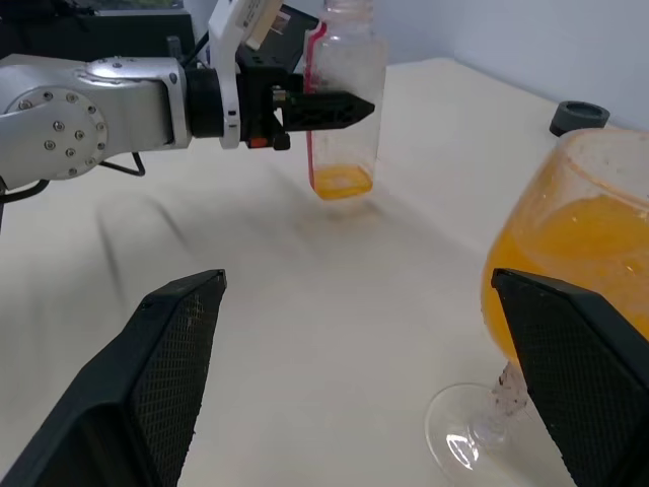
How far from the camera would you say the surface at x=624, y=469 is? Measure in centimetres. Leave out the unit. -> 6.2
For the log: distance between the surface at x=624, y=469 and the surface at x=254, y=189? Measure in centimetres. Leave out the unit. -> 38.1
The surface at x=254, y=189 is how far from the camera? Measure in centimetres. Leave out the unit. -> 41.5
Which has the lower depth value, the surface at x=172, y=433 or the surface at x=335, y=17? -> surface at x=172, y=433
